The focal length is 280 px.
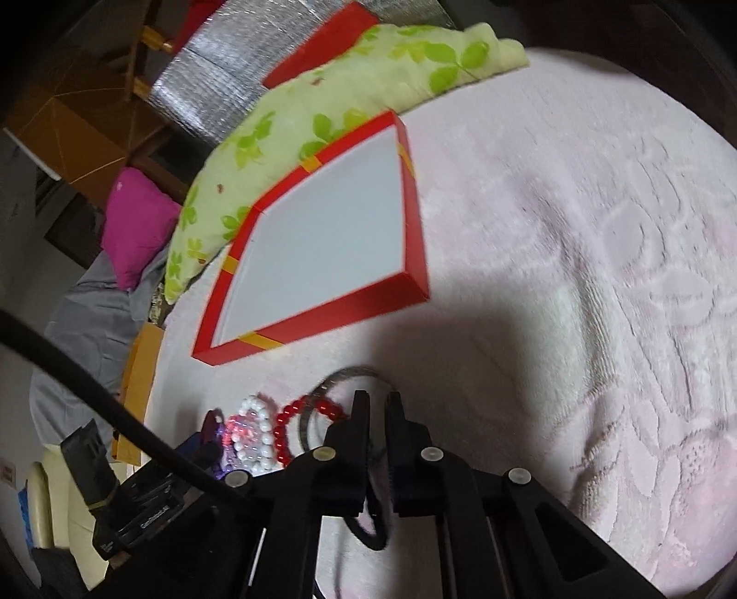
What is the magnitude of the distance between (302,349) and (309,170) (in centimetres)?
27.8

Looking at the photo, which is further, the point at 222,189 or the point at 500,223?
the point at 222,189

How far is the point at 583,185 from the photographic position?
5.23 inches

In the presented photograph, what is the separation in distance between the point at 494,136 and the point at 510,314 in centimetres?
18.5

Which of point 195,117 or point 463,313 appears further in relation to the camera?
point 195,117

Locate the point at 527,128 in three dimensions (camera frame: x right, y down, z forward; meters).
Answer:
(0.138, -0.177, 0.182)

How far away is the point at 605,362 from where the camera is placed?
0.093 metres

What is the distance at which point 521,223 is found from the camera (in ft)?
0.499

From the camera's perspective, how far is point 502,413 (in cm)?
11.6

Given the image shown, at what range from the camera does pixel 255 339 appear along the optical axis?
0.217m

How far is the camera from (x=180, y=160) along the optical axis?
0.776 meters

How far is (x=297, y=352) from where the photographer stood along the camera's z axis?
21.4cm

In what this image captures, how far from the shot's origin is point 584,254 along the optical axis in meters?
0.118

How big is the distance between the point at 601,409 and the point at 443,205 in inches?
6.84

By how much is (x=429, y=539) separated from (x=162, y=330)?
0.774 meters

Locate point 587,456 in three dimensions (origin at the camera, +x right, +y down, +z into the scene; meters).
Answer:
(0.089, 0.055, 0.084)

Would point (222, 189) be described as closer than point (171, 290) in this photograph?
Yes
